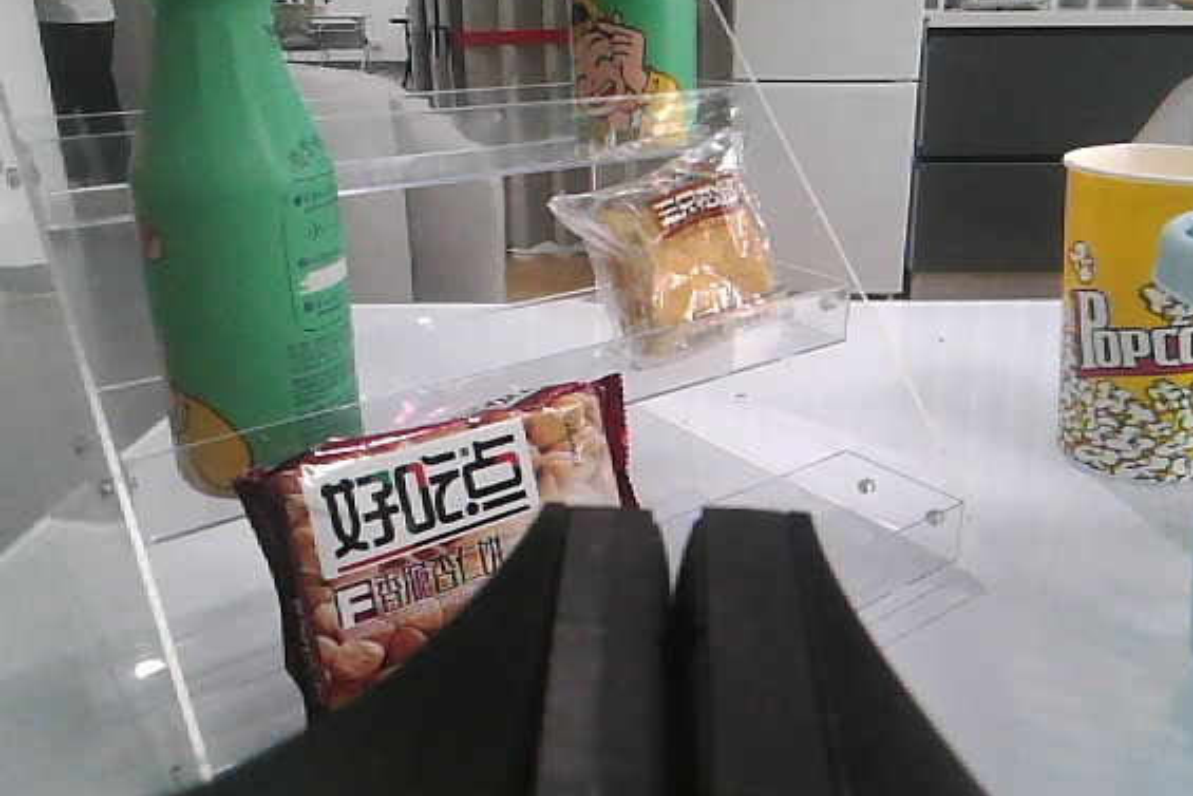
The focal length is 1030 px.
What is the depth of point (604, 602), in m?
0.094
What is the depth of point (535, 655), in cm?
8.5
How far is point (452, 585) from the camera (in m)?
0.353
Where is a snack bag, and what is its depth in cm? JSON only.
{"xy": [678, 243], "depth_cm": 48.5}
